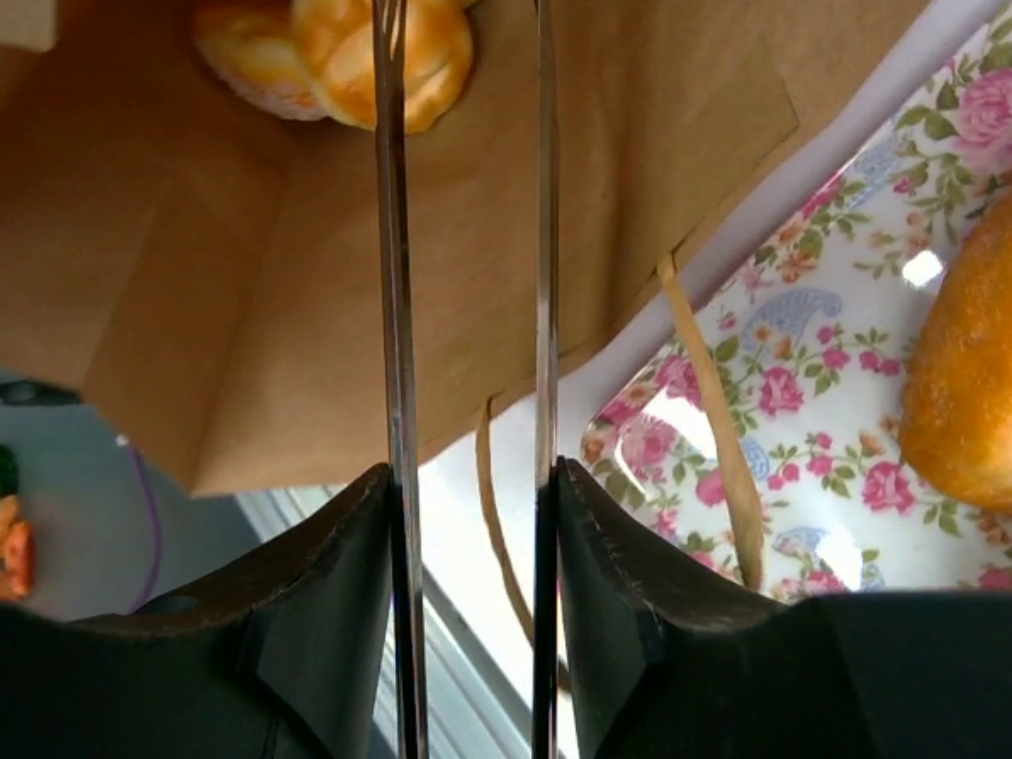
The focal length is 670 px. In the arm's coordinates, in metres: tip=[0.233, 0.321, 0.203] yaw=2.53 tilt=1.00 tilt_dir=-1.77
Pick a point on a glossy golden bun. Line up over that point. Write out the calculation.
Glossy golden bun: at (243, 34)
Going straight down, the gripper lands at: (695, 432)
Gap right in the image ≈ -0.169 m
Gap up in the image ≈ 0.180 m
Image right, in the arm's axes = (cos(yaw), sin(yaw)) = (cos(2.53), sin(2.53)) = (-0.819, 0.574)
Image up, in the arm's axes = (-sin(yaw), cos(yaw)) = (-0.574, -0.819)
Move = gap right × image right + gap up × image up = -0.169 × (-0.819, 0.574) + 0.180 × (-0.574, -0.819) = (0.035, -0.244) m
New position = tip + move = (0.233, 0.321) + (0.035, -0.244) = (0.268, 0.077) m
Distance to move = √(0.035² + (-0.244)²) = 0.246 m
Already lined up (within 0.02 m)? 0.246 ≥ 0.02, so no
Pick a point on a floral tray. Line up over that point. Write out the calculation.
Floral tray: at (812, 326)
Going straight down, the gripper lands at: (695, 432)
Gap right in the image ≈ 0.048 m
Gap up in the image ≈ 0.042 m
Image right, in the arm's axes = (cos(yaw), sin(yaw)) = (cos(2.53), sin(2.53)) = (-0.819, 0.574)
Image up, in the arm's axes = (-sin(yaw), cos(yaw)) = (-0.574, -0.819)
Move = gap right × image right + gap up × image up = 0.048 × (-0.819, 0.574) + 0.042 × (-0.574, -0.819) = (-0.063, -0.007) m
New position = tip + move = (0.233, 0.321) + (-0.063, -0.007) = (0.170, 0.314) m
Distance to move = √((-0.063)² + (-0.007)²) = 0.063 m
Already lined up (within 0.02 m)? 0.063 ≥ 0.02, so no
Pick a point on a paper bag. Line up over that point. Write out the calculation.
Paper bag: at (167, 241)
Going straight down, the gripper lands at: (695, 432)
Gap right in the image ≈ -0.152 m
Gap up in the image ≈ 0.075 m
Image right, in the arm's axes = (cos(yaw), sin(yaw)) = (cos(2.53), sin(2.53)) = (-0.819, 0.574)
Image up, in the arm's axes = (-sin(yaw), cos(yaw)) = (-0.574, -0.819)
Move = gap right × image right + gap up × image up = -0.152 × (-0.819, 0.574) + 0.075 × (-0.574, -0.819) = (0.081, -0.149) m
New position = tip + move = (0.233, 0.321) + (0.081, -0.149) = (0.314, 0.172) m
Distance to move = √(0.081² + (-0.149)²) = 0.170 m
Already lined up (within 0.02 m)? 0.170 ≥ 0.02, so no
